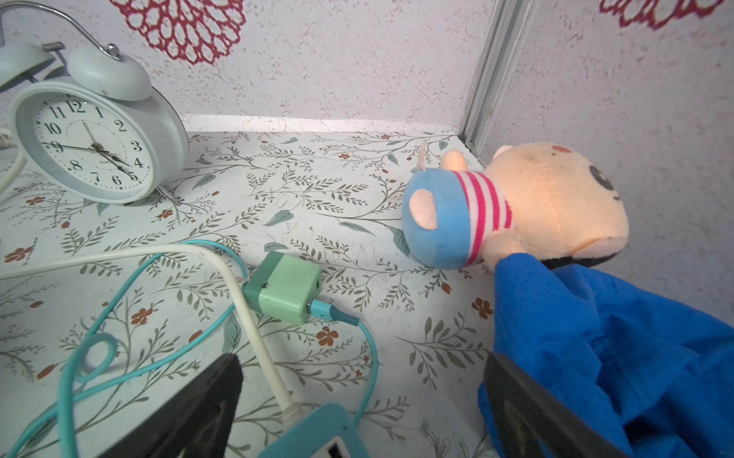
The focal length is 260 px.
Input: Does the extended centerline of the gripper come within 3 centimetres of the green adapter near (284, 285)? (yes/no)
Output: no
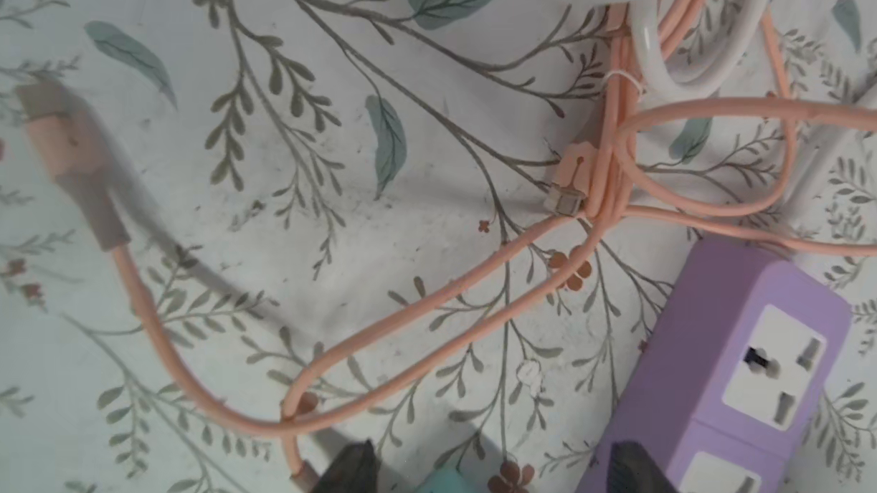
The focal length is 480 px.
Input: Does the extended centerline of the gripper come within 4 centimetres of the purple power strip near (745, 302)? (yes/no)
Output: no
